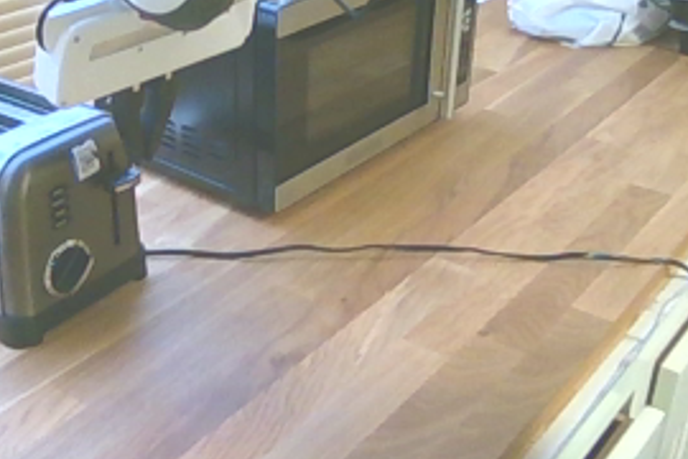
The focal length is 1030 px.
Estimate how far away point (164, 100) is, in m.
0.88
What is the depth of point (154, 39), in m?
0.82
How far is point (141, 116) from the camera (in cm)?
87.4
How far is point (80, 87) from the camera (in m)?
0.80
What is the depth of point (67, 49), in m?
0.76
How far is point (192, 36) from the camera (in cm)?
84.6
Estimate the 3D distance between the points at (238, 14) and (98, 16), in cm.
14.6
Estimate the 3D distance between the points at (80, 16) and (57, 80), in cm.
5.2
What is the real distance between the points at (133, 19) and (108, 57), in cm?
3.6
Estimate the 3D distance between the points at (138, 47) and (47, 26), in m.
0.08
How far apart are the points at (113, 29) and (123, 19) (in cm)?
1.1
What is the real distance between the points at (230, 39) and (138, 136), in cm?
11.4
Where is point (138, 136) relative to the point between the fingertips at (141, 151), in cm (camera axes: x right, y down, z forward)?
0.1, -1.2, -3.2
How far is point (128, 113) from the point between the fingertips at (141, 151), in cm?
6.4
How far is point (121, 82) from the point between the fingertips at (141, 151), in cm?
11.0
